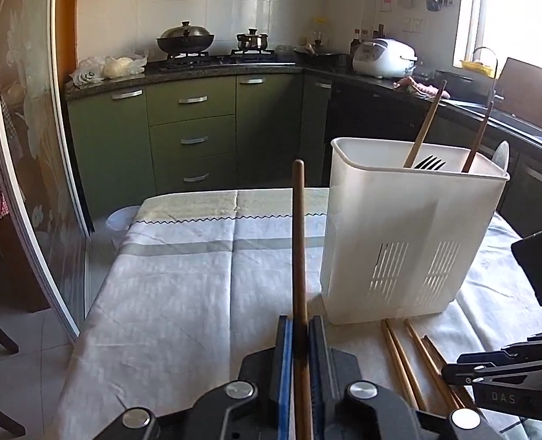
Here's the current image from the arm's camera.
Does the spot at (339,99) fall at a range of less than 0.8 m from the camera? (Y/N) N.
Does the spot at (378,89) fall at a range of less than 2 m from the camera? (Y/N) Y.
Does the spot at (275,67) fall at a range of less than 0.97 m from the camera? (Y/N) N.
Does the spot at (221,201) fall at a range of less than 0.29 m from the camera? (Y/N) N.
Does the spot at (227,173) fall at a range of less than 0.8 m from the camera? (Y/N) N.
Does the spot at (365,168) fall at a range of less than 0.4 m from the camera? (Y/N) Y.
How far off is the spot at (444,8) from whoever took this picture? 1.31 m.
